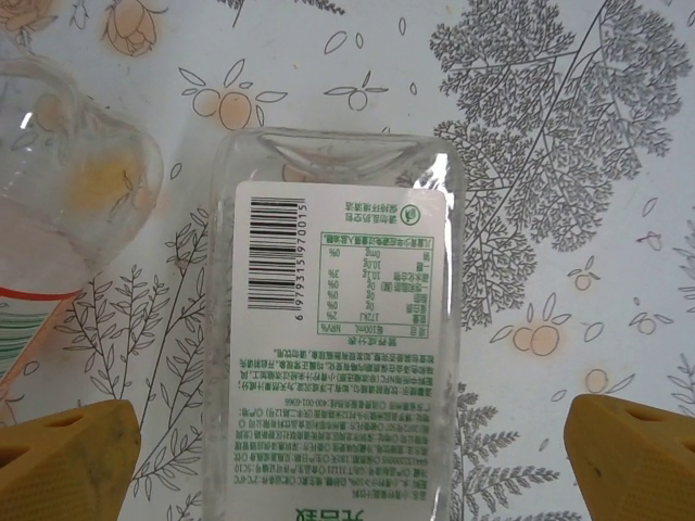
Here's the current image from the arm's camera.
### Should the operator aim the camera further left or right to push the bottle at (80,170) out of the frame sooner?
Right.

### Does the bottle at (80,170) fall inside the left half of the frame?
Yes.

